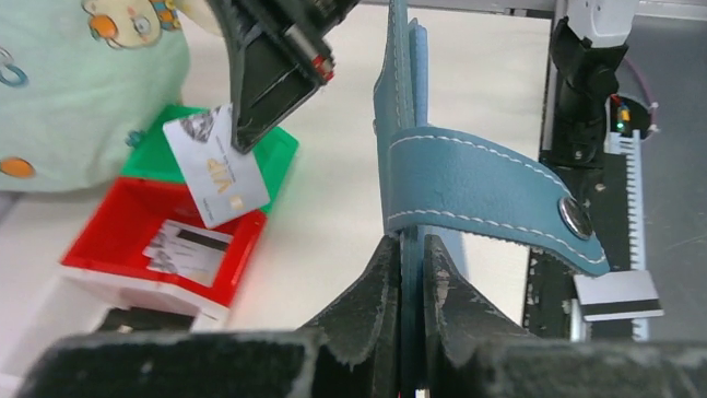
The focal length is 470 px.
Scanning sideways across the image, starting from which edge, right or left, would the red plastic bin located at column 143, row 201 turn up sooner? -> left
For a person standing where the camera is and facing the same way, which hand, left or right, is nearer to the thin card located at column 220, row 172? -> left
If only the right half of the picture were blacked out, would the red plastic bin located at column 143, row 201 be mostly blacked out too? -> no
